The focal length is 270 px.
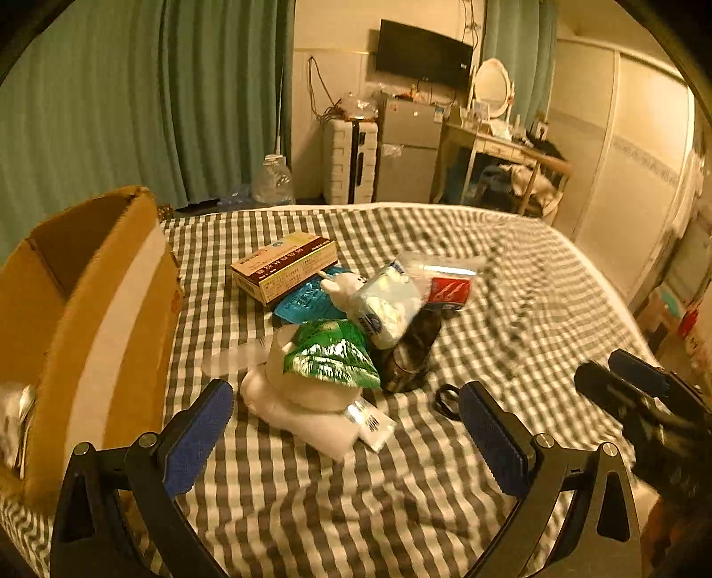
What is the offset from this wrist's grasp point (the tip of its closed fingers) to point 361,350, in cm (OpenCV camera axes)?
(1.2, -0.3, 6.2)

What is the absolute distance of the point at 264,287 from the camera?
257mm

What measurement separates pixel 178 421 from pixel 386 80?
2022 millimetres

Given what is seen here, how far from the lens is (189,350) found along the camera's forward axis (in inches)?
9.67

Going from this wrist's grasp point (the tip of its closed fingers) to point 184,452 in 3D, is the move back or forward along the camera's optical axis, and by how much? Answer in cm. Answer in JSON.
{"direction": "back", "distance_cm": 6.7}

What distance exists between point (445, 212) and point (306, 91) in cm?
161.3

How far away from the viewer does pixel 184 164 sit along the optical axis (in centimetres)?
150.6

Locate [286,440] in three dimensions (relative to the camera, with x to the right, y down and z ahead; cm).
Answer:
(-4.6, 10.7, 19.5)

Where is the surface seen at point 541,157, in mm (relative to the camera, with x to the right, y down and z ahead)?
(1031, -777, 1008)

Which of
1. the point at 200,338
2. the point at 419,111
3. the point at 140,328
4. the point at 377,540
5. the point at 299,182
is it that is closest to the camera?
the point at 377,540

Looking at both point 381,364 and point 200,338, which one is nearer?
point 381,364

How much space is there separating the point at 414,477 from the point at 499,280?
0.909ft

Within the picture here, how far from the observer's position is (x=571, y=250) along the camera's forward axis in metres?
0.42

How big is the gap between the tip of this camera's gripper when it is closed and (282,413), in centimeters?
8.2

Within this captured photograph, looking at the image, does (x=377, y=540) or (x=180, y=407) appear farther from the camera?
(x=180, y=407)

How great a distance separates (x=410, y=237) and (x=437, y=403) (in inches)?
9.38

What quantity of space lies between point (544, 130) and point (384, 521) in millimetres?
2777

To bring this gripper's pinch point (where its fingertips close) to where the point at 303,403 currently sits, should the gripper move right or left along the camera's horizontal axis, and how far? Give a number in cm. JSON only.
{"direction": "left", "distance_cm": 2.8}

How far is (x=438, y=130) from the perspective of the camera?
1.37 meters

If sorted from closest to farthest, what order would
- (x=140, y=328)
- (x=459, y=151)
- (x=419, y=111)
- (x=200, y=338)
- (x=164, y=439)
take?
(x=164, y=439)
(x=140, y=328)
(x=200, y=338)
(x=419, y=111)
(x=459, y=151)

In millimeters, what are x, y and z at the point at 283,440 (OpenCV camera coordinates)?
(-48, 107, 195)

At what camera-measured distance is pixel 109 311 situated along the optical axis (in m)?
0.13

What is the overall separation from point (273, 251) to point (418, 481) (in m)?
0.27

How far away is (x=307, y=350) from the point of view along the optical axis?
0.18 m

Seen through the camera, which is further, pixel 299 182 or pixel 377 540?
pixel 299 182

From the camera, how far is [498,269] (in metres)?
0.35

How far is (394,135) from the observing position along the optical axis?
1.34 metres
